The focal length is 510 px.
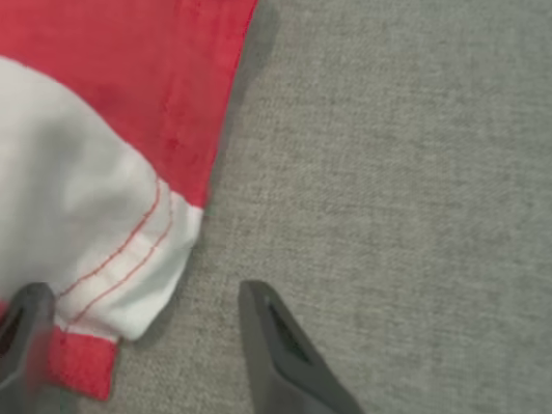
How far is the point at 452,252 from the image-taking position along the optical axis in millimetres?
122

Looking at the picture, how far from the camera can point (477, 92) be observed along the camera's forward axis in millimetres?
151

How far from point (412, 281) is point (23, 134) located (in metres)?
0.083

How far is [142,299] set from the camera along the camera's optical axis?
3.89 inches

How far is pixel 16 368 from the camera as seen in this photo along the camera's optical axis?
0.226 feet

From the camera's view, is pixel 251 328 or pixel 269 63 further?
pixel 269 63

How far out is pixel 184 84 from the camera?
117 millimetres

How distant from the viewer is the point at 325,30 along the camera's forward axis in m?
0.166

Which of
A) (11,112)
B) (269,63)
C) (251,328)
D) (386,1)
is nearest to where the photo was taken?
(11,112)

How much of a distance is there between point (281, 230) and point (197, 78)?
0.131 feet

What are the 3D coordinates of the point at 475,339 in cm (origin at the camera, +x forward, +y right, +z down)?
(11.0, 3.7, 2.6)

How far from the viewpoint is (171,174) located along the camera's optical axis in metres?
0.108

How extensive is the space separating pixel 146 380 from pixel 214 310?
0.067 feet

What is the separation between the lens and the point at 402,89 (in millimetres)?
151

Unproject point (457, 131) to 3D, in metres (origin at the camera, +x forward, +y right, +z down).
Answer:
(0.143, 0.042, -0.018)

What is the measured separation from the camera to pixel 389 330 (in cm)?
11.0

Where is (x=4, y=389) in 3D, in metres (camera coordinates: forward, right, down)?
(0.066, -0.039, 0.027)

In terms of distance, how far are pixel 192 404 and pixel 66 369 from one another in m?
0.026

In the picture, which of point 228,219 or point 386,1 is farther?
point 386,1

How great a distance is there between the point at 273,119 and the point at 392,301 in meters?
0.056

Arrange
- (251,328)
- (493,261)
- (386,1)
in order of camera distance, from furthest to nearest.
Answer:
(386,1) > (493,261) > (251,328)

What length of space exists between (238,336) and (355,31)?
4.01 inches

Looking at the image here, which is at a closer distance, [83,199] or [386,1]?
[83,199]
